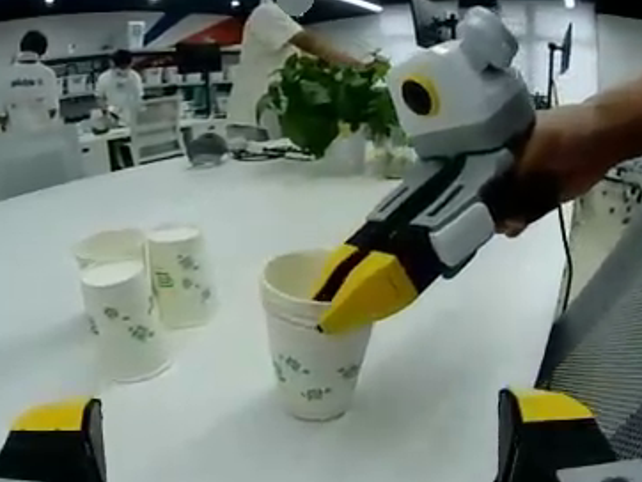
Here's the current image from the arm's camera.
From where the picture was taken, the point at (376, 420) is about 23 centimeters away.
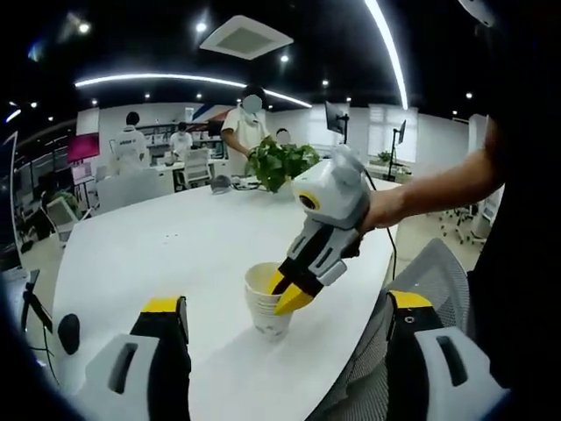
From where the picture was taken, the point at (202, 180) is about 296 centimeters away.
